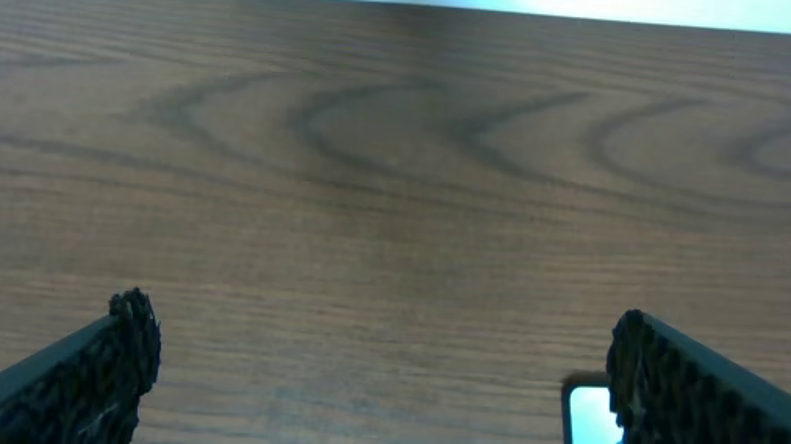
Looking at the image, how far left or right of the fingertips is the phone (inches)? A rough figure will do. Right by 5 inches
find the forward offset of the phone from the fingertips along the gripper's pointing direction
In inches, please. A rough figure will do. 5 inches
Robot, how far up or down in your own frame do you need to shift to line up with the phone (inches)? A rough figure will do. Down by 7 inches
